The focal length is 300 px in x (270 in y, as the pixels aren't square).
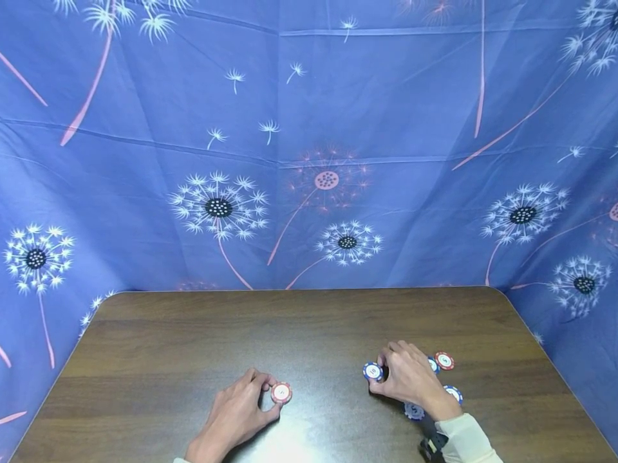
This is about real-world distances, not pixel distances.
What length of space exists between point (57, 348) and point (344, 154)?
688 millimetres

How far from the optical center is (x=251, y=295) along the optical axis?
74.6 centimetres

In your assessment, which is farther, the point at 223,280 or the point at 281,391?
the point at 223,280

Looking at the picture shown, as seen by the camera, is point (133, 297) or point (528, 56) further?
point (133, 297)

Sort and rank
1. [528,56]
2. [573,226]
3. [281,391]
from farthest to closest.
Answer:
[573,226] > [281,391] > [528,56]

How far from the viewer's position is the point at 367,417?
1.788 ft

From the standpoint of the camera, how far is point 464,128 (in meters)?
0.463

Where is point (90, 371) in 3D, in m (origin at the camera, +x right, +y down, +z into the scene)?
(-0.425, 0.303, 0.582)

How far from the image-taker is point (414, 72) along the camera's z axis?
395mm

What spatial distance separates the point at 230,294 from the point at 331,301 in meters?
0.251

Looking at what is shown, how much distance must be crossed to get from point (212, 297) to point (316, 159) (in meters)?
0.468

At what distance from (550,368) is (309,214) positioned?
24.99 inches

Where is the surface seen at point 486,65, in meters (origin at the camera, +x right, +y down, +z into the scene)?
(0.239, -0.247, 0.401)

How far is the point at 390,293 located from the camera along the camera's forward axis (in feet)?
2.567

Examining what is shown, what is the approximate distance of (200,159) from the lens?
1.600ft

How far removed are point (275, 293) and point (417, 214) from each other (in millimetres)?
404

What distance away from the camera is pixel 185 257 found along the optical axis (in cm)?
66.5

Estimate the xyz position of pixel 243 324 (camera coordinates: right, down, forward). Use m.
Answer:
(-0.150, 0.238, 0.688)

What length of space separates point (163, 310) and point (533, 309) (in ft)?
3.045

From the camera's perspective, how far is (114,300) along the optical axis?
722 mm

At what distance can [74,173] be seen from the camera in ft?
1.642

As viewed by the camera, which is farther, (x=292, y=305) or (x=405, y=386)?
(x=292, y=305)

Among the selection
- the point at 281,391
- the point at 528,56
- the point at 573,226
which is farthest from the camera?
the point at 573,226
